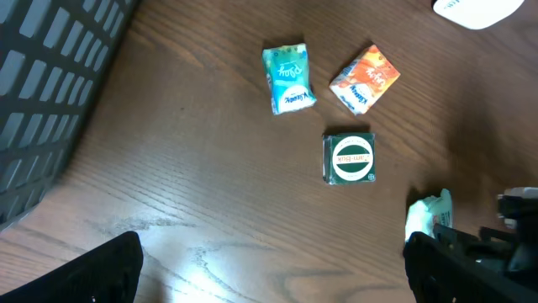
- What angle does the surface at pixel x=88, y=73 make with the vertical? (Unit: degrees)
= 8
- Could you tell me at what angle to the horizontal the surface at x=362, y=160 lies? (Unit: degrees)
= 2
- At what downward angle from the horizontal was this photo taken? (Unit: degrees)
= 79
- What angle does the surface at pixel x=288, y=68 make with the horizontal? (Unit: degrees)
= 6
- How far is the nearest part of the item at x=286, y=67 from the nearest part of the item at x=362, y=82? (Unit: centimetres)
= 3.0
